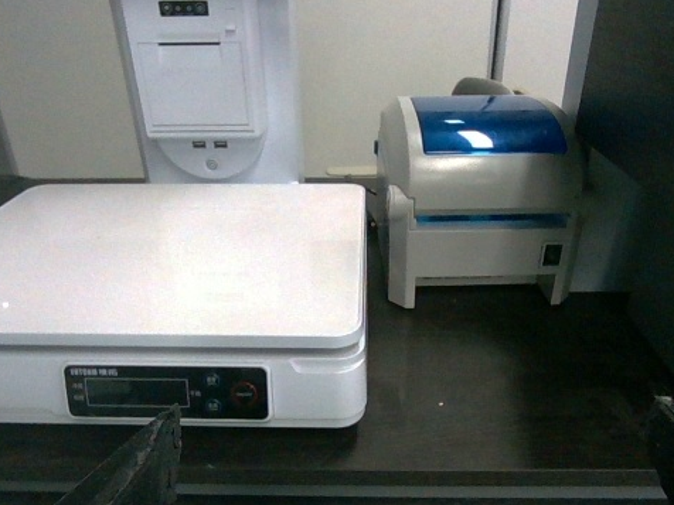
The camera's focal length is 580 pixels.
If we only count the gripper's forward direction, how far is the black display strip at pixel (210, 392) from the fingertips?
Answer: It's 0.21 metres.
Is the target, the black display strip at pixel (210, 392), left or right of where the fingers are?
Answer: The black display strip at pixel (210, 392)? left.
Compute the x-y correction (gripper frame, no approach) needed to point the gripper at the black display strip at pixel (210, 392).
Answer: It's 0.11 metres left and 0.17 metres down in the gripper's frame.
